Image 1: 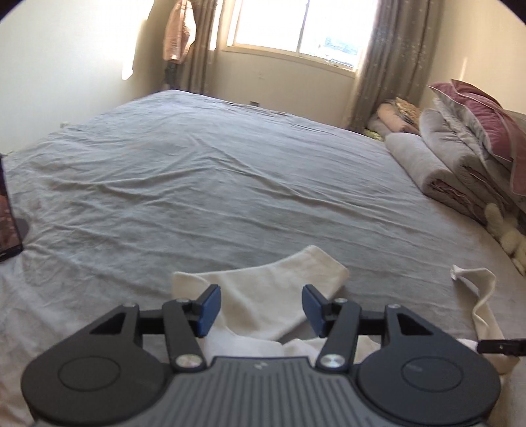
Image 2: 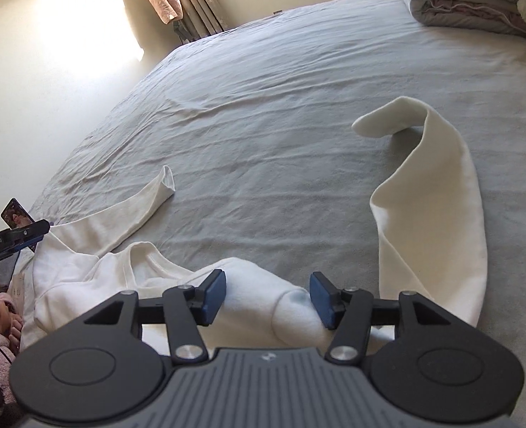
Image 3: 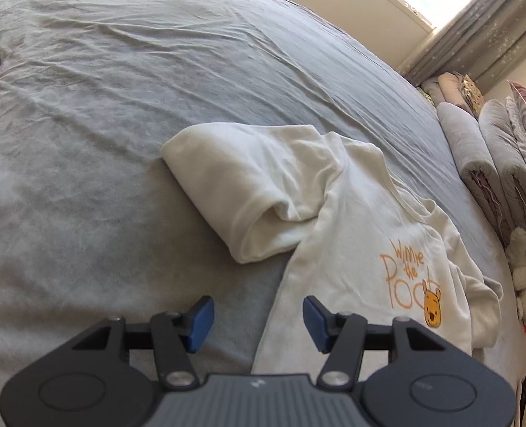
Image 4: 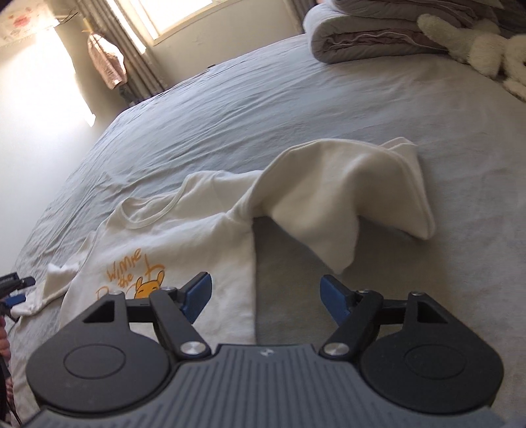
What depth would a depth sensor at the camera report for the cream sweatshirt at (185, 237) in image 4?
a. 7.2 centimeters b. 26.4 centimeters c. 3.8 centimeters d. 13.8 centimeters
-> b
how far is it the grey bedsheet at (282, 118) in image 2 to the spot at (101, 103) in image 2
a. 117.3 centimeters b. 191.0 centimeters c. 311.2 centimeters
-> b
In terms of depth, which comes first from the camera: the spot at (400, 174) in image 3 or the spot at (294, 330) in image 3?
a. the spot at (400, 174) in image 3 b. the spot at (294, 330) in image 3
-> b
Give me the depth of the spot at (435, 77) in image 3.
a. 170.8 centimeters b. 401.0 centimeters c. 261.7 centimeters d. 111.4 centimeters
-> a
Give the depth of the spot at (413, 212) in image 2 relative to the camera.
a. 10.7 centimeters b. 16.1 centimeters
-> b
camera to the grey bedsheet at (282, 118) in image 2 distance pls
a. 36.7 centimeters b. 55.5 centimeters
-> a
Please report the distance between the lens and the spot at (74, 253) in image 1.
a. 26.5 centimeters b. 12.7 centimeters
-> a
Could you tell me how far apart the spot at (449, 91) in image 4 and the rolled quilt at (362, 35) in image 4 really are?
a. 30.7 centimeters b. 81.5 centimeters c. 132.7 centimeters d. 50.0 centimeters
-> a
